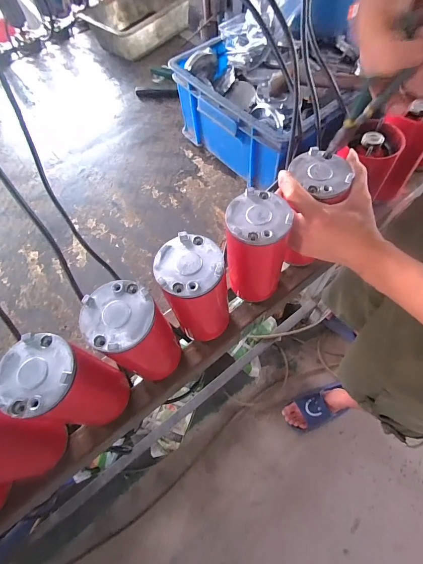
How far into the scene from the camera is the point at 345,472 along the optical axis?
1.051 metres

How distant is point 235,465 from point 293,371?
0.406 metres

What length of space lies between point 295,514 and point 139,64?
4.906ft

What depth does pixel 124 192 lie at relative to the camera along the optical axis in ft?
1.978

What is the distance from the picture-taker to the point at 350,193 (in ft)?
1.167

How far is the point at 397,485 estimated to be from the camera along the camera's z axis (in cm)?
100.6

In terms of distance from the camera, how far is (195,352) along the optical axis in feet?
1.459

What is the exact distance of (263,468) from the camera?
1.073 m

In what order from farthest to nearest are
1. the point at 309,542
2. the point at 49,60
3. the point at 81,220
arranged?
the point at 309,542, the point at 49,60, the point at 81,220

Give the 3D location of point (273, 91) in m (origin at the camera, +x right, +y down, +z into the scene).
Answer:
(0.104, -0.318, 0.499)

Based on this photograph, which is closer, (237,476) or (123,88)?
(123,88)

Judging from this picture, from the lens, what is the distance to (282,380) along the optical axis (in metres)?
1.189

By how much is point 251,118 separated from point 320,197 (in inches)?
7.76

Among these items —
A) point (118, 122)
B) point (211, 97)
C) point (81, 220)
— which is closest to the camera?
point (211, 97)

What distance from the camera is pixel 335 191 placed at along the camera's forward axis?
1.147 feet

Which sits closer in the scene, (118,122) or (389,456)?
(118,122)

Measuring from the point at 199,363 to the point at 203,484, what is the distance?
0.862 metres

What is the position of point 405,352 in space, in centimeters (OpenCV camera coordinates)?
(29.6, 10.8, 45.5)

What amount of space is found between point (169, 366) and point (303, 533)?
39.21 inches

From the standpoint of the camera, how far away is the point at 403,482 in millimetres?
1009

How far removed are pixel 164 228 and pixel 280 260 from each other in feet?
0.727

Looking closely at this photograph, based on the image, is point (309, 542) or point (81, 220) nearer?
point (81, 220)

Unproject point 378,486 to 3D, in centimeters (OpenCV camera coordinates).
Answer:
(56.8, 69.3, 101.3)
